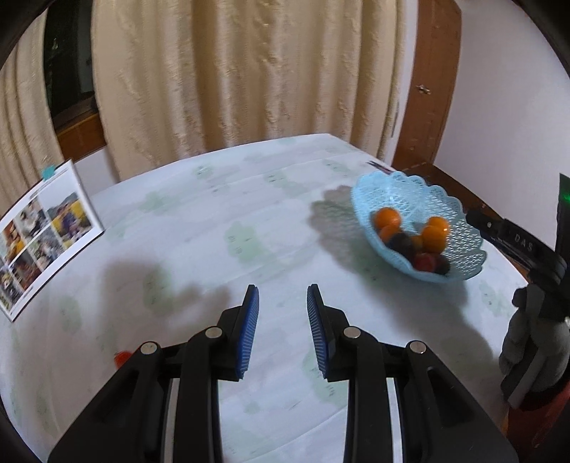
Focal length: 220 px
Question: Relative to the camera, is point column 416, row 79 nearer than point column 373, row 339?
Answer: No.

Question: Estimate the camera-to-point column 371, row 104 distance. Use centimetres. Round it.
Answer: Estimated at 78 centimetres.

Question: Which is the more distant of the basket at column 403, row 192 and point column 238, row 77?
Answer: Point column 238, row 77, by depth.

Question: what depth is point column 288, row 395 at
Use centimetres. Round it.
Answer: I'd estimate 15 centimetres.

